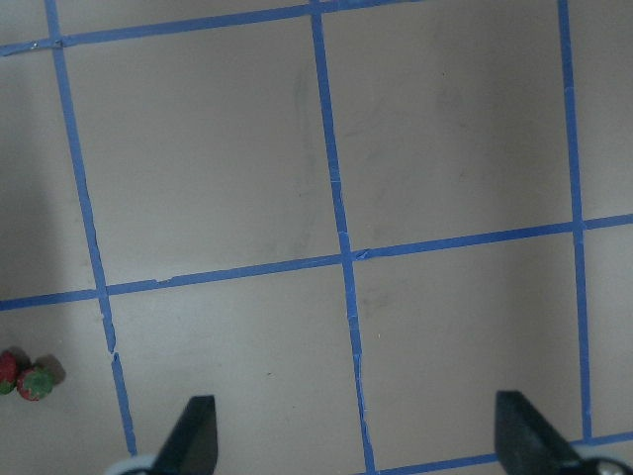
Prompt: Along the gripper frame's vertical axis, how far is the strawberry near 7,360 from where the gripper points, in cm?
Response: Down by 9.0 centimetres

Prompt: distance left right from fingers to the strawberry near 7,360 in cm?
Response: Left by 31.7 centimetres

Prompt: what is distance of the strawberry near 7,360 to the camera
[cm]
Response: 44.4 centimetres

